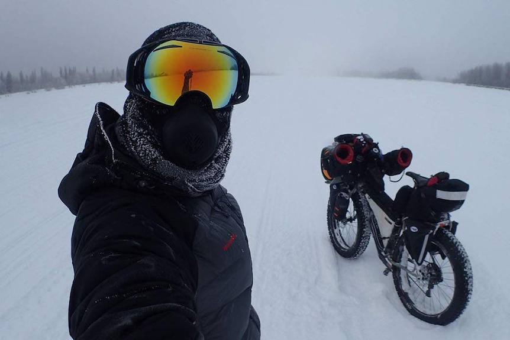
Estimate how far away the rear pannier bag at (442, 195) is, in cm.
215.2
